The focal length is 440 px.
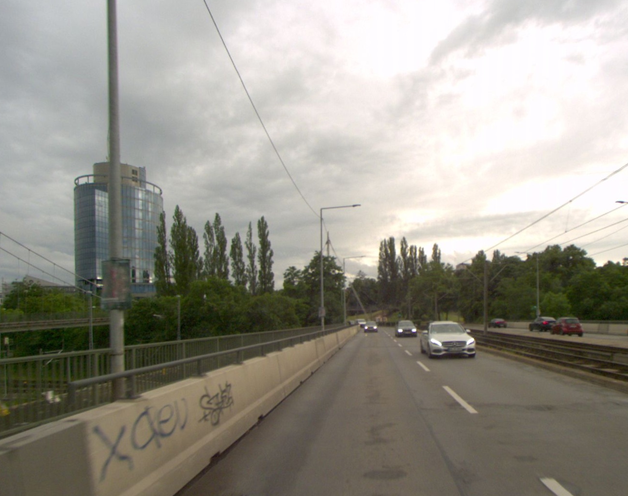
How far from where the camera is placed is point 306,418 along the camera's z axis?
7339mm

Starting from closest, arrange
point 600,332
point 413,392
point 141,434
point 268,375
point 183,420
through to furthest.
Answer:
point 141,434 → point 183,420 → point 268,375 → point 413,392 → point 600,332

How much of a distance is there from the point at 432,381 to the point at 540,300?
2197 inches

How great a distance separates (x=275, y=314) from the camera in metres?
72.1

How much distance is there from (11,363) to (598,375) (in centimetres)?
8906

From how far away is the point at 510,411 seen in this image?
747 cm

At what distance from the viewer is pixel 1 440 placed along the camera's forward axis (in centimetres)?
613

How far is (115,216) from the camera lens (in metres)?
7.68

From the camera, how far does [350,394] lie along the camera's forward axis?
381 inches

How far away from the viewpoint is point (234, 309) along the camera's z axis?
74362 mm

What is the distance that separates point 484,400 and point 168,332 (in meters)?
77.1

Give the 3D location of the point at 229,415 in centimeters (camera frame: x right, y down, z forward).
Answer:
(-108, 216, 561)

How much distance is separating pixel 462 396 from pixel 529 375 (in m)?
4.33

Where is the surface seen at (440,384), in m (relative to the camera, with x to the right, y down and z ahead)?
(3.41, 3.62, 11.19)

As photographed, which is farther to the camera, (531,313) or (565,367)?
(531,313)

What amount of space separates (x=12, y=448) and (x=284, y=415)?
384 centimetres

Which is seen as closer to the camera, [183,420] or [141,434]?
[141,434]

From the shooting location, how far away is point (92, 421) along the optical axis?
21.9 ft

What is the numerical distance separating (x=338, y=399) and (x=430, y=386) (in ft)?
10.2

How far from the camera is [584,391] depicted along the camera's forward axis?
9.23m

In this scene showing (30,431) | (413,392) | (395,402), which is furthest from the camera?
(413,392)

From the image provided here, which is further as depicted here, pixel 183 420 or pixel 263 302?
pixel 263 302

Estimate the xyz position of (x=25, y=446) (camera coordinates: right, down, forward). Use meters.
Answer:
(-3.70, 2.58, 5.88)
